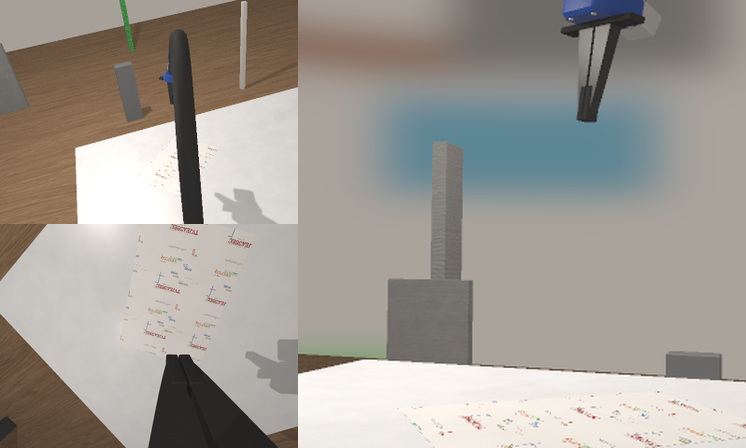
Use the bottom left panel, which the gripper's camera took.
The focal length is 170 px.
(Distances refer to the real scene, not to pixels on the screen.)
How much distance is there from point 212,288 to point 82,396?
1.574 ft

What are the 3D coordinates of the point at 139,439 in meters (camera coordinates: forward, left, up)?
(0.555, 0.033, -0.341)

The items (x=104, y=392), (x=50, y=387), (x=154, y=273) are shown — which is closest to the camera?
(x=154, y=273)

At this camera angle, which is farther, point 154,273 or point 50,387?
point 50,387

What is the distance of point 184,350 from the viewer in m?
0.411

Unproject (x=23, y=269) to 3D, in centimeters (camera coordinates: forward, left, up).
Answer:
(40.2, 30.1, 15.9)

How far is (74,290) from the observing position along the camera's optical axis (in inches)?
15.76

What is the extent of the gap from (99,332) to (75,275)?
0.143m

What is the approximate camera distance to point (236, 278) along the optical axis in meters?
0.336

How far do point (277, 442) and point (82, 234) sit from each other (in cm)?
174.5

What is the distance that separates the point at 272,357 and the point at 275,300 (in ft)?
0.423

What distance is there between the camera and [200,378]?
0.084 meters

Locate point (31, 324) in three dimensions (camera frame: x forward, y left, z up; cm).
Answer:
(45.6, 31.9, 3.1)

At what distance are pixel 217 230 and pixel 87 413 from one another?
159.9 centimetres

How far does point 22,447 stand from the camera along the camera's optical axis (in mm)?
1839

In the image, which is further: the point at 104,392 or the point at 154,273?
the point at 104,392

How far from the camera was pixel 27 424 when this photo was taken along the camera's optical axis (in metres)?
1.672

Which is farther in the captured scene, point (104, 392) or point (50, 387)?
point (50, 387)

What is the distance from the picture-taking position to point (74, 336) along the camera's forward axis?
44.8 centimetres

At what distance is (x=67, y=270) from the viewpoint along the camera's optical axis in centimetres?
38.5

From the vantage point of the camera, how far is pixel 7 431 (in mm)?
1625

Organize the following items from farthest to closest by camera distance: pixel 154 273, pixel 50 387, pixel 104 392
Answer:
pixel 50 387
pixel 104 392
pixel 154 273

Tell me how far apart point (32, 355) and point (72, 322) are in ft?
3.859
